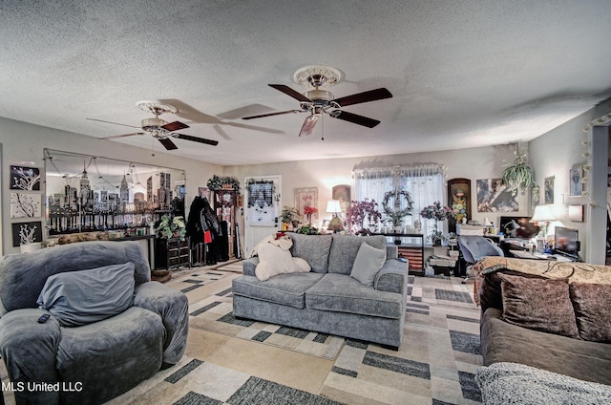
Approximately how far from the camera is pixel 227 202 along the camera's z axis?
6.94 metres

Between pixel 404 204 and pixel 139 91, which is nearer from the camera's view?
pixel 139 91

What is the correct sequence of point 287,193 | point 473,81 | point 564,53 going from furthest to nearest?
point 287,193 → point 473,81 → point 564,53

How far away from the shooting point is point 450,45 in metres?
1.85

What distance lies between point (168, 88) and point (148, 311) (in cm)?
198

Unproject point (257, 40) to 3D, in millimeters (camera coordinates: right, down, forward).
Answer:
(-323, -1083, 1793)

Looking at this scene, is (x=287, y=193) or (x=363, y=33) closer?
(x=363, y=33)

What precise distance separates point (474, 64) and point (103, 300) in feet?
11.4

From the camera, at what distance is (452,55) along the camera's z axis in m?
1.99

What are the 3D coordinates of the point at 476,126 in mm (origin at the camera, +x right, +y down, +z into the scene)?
(2423, -1073, 3787)

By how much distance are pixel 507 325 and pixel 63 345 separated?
9.71ft

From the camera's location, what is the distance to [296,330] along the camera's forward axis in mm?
2867

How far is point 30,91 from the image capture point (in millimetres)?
2541

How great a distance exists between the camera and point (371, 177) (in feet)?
19.2

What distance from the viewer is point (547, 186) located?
4.09m

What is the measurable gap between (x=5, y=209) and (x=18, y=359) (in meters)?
2.87

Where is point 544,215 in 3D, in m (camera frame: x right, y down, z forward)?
(3.35, 0.18, 3.75)

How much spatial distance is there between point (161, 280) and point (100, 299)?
2.52 m

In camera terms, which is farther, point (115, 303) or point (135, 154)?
point (135, 154)

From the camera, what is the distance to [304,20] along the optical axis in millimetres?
1603

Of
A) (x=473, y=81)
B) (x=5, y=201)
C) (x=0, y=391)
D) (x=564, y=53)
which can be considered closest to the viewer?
(x=0, y=391)

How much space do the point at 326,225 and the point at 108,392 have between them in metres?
4.82

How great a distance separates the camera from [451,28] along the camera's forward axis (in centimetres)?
168
